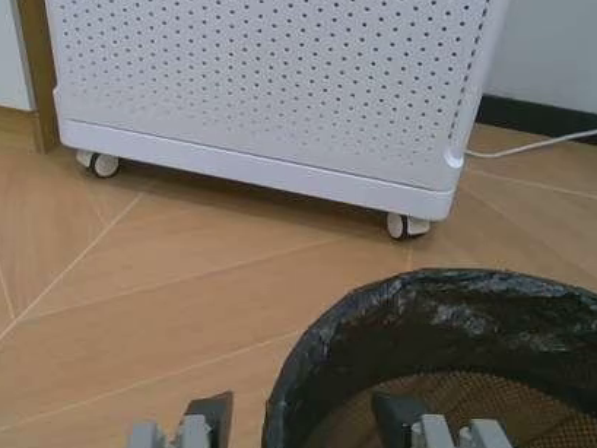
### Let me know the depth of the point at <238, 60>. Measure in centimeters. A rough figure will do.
71 cm

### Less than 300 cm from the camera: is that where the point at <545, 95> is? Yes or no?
yes

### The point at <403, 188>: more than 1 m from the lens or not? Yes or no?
no

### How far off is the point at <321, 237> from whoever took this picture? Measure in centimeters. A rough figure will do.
80 cm

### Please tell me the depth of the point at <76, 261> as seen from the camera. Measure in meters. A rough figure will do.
0.70 m

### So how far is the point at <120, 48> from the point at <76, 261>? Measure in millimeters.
272 mm

